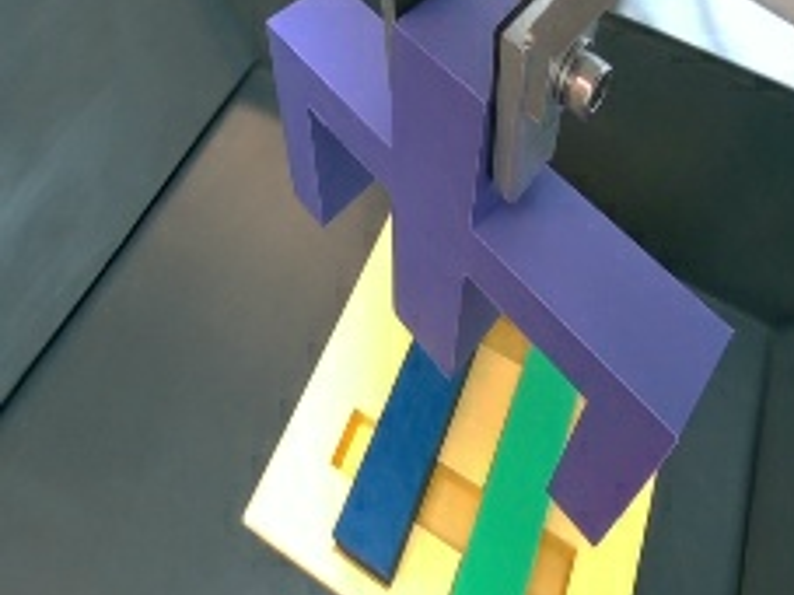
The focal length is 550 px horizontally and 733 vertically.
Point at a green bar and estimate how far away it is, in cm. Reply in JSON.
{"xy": [519, 502], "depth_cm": 31.9}
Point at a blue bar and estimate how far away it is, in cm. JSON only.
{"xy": [407, 449], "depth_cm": 33.2}
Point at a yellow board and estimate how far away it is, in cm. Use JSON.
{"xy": [334, 470], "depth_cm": 35.5}
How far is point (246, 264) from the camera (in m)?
0.482
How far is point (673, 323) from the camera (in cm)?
13.8
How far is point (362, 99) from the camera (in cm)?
17.0
